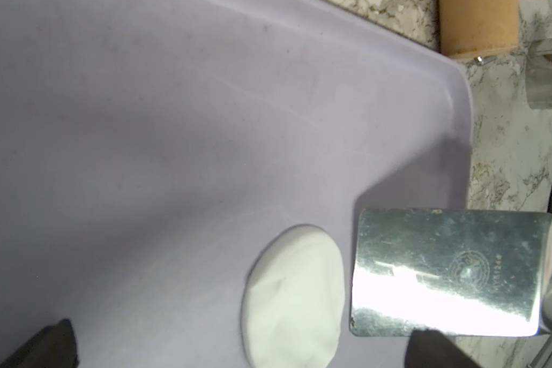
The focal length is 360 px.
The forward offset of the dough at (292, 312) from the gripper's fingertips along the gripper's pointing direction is 0.04 meters.
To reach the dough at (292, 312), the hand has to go right.
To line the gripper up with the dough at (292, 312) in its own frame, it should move 0.02 meters to the right and 0.04 meters down.
